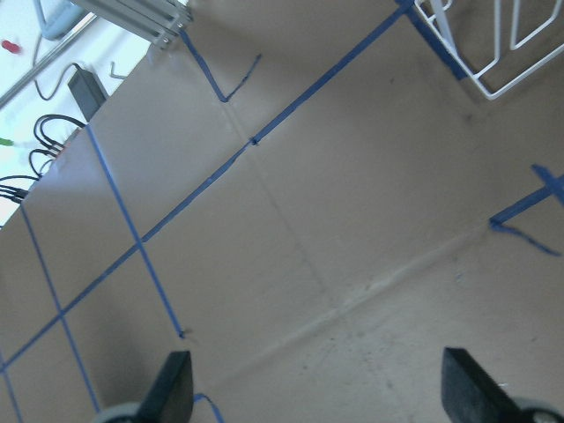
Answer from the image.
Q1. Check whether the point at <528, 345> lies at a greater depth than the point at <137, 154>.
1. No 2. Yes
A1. 1. No

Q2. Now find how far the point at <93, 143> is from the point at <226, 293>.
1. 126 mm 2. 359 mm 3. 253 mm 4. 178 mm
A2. 2. 359 mm

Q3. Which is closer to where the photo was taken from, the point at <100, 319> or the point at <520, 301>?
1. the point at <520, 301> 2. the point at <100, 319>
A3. 1. the point at <520, 301>

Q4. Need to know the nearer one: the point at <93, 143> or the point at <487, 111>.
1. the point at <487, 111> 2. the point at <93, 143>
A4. 1. the point at <487, 111>

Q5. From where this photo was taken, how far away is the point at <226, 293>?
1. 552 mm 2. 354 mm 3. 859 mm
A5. 1. 552 mm

